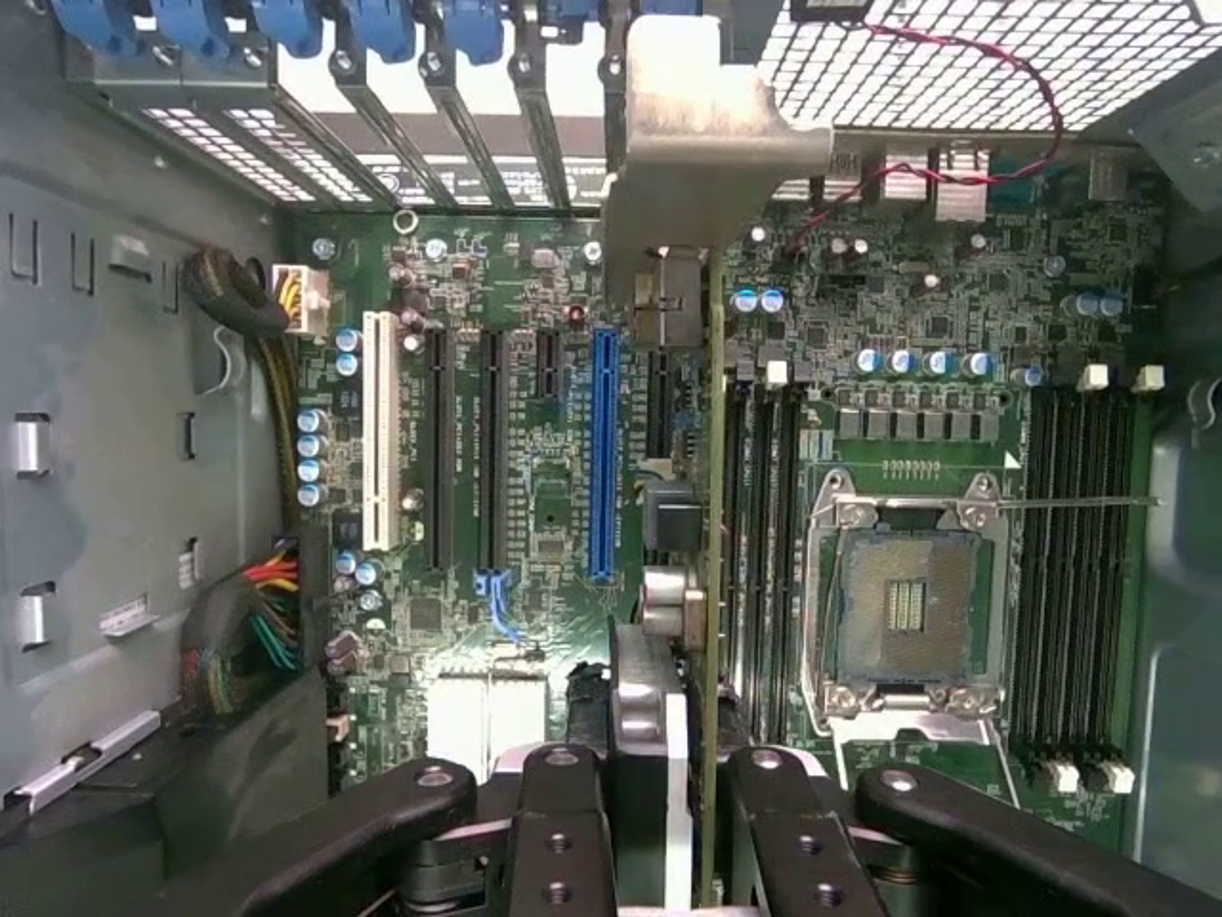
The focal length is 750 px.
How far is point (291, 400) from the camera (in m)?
0.28
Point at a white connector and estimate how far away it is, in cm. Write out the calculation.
Location: (379, 381)
Edge pixels: (380, 314), (380, 549)
Size in pixels = 549 − 314 = 235 px
Real size ≈ 8.4 cm
Distance = focal length × real size / size in pixels = 750 × 8.4 / 235 = 26.8 cm
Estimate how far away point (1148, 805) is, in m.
0.28
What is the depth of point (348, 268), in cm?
27.8
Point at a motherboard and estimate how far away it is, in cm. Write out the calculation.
Location: (930, 545)
Edge pixels: (310, 492), (1140, 510)
Size in pixels = √((1140 − 310)² + (510 − 492)²) = 830 px
Real size ≈ 31.3 cm
Distance = focal length × real size / size in pixels = 750 × 31.3 / 830 = 28.3 cm
